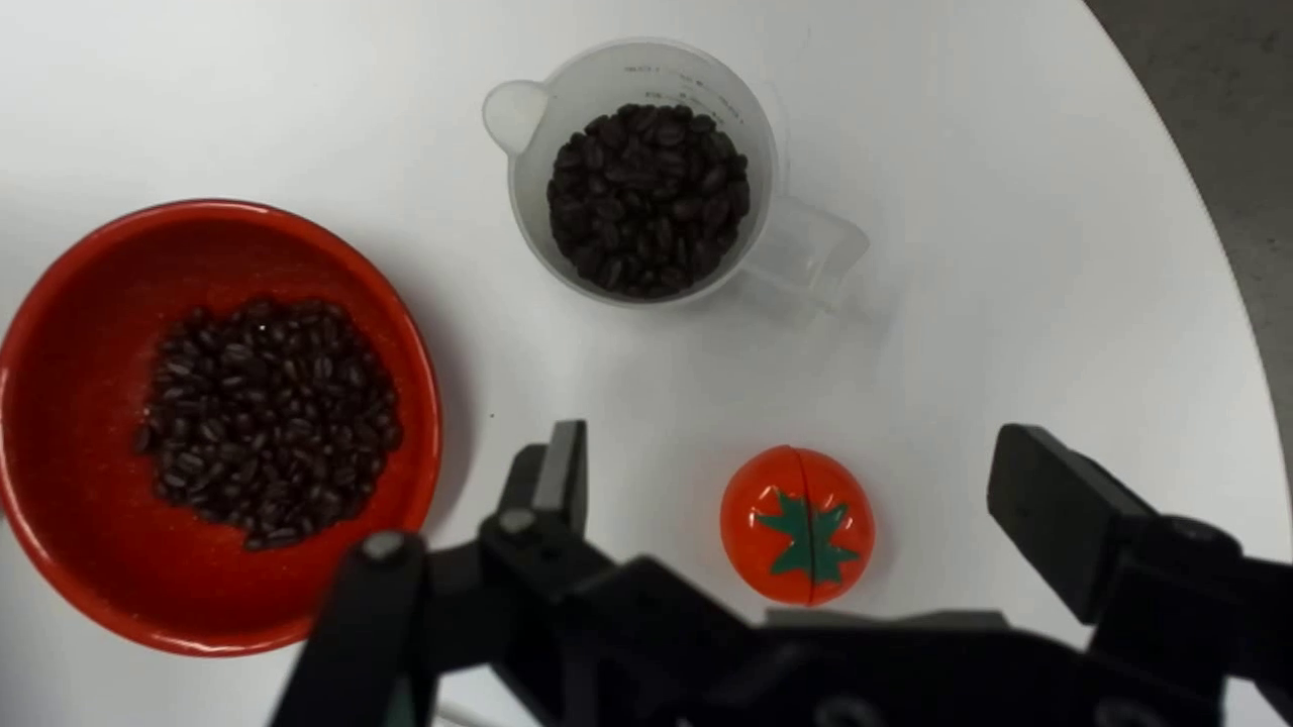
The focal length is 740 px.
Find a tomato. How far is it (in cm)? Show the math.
Location: (758, 536)
Edges: (739, 469), (854, 583)
Size in pixels = √((854 − 739)² + (583 − 469)²) = 162 px
Physical size ≈ 5.9 cm
Depth = focal length × physical size / size in pixels = 740 × 5.9 / 162 = 27.0 cm
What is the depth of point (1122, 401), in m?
0.310
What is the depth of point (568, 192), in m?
0.253
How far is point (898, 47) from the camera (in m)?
0.309
